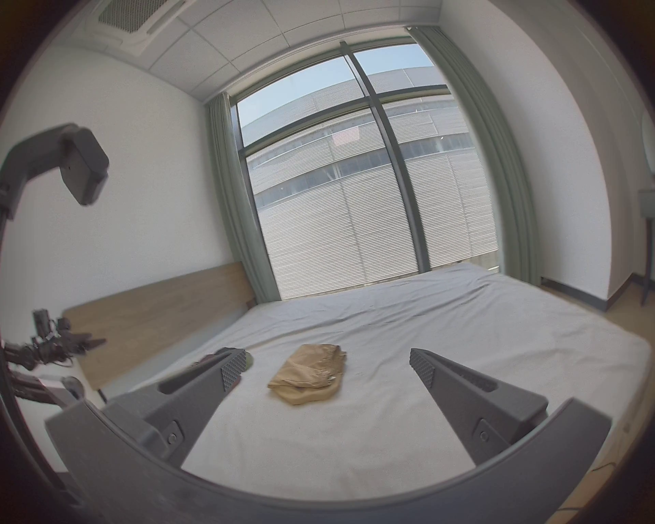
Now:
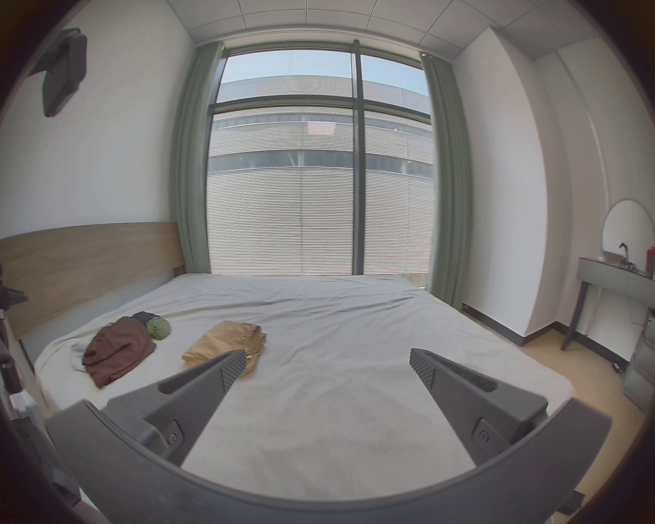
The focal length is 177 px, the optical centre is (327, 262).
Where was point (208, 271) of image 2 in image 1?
[278, 299]
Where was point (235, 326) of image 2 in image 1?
[315, 348]
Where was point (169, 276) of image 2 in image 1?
[243, 310]
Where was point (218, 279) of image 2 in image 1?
[289, 305]
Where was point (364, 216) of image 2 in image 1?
[417, 207]
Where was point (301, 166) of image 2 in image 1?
[339, 177]
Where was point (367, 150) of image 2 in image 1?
[399, 141]
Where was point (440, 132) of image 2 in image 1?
[461, 95]
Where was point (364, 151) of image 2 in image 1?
[396, 143]
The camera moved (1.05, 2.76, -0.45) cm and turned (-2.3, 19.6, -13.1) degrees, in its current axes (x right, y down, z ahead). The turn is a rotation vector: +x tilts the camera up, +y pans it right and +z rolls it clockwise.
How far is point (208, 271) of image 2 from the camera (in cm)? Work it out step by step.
Match in image 1: (278, 299)
Lens distortion: too large to triangulate
Depth ≈ 143.3 cm
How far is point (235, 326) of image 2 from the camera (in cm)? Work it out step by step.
Match in image 1: (315, 348)
Lens distortion: too large to triangulate
Depth ≈ 60.9 cm
